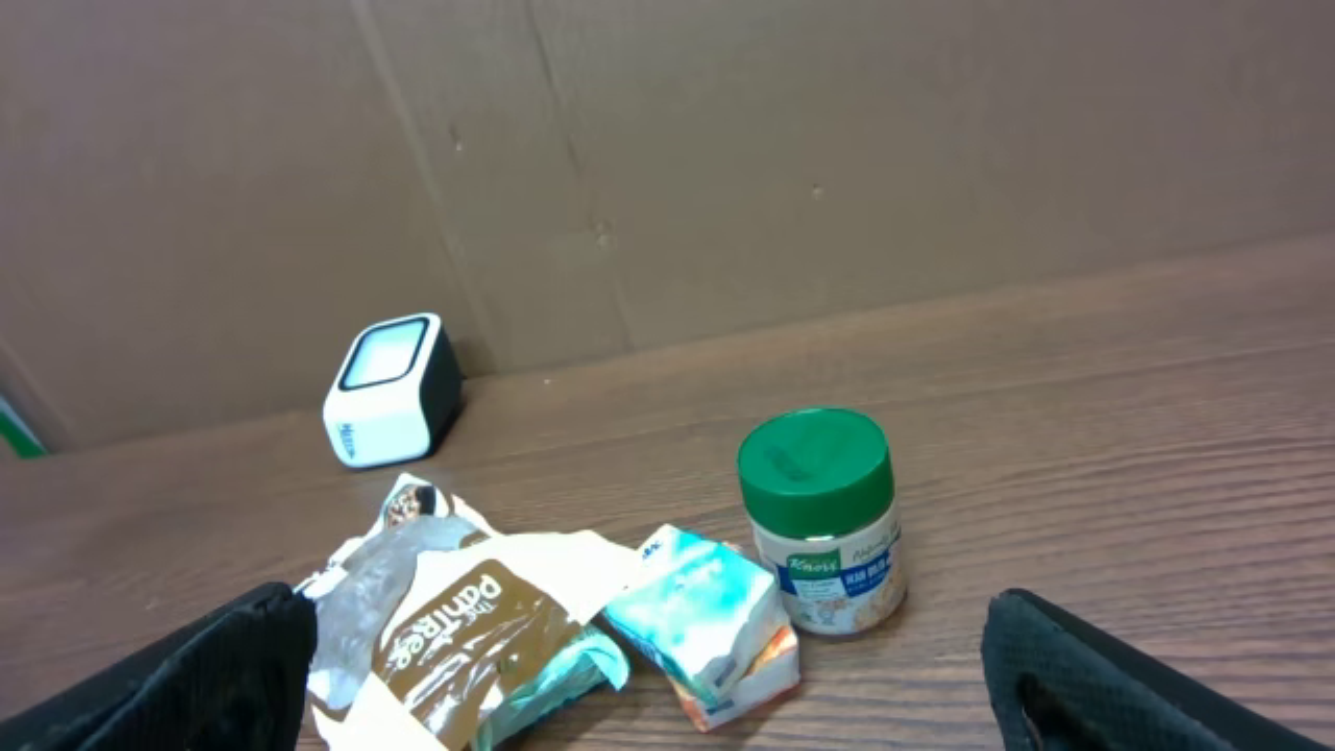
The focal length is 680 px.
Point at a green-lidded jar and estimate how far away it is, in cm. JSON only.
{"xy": [814, 457], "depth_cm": 28.5}
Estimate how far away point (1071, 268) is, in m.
0.55
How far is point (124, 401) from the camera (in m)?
0.82
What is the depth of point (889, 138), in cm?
52.9
